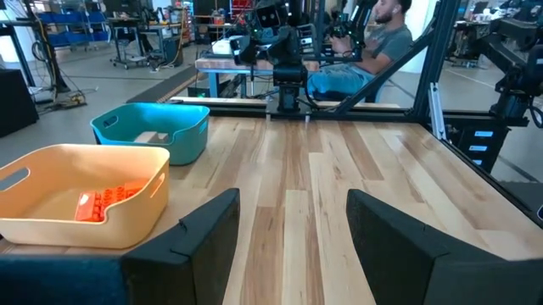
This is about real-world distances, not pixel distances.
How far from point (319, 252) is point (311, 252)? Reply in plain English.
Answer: Around 1.0 cm, point to point.
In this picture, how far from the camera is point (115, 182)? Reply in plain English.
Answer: The depth is 43.7 cm.
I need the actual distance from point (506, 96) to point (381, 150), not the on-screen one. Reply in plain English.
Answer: 42.3 cm or so.
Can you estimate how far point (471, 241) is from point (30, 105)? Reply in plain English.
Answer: They're about 358.5 cm apart.
